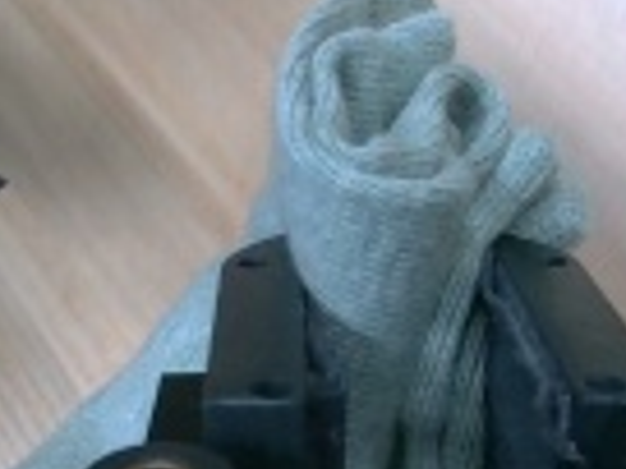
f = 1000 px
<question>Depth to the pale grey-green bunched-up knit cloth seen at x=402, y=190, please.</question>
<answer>In camera coordinates, the pale grey-green bunched-up knit cloth seen at x=402, y=190 has a depth of 90 mm.</answer>
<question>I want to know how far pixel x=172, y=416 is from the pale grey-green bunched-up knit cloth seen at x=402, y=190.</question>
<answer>A string stretched from pixel x=172, y=416 to the pale grey-green bunched-up knit cloth seen at x=402, y=190 would measure 28 mm.</answer>
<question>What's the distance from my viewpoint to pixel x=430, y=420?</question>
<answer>The estimated depth of pixel x=430, y=420 from the camera is 97 mm.</answer>
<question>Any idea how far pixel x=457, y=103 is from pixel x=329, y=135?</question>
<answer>Measured in 3D, the distance from pixel x=457, y=103 to pixel x=329, y=135 is 14 mm.</answer>
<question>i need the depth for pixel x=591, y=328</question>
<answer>The estimated depth of pixel x=591, y=328 from the camera is 81 mm.</answer>
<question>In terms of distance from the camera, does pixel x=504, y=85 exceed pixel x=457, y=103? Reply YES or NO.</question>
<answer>YES</answer>
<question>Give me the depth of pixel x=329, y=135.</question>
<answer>The camera sees pixel x=329, y=135 at a depth of 93 mm.</answer>
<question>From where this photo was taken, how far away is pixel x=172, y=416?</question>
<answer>Pixel x=172, y=416 sits 82 mm from the camera.</answer>
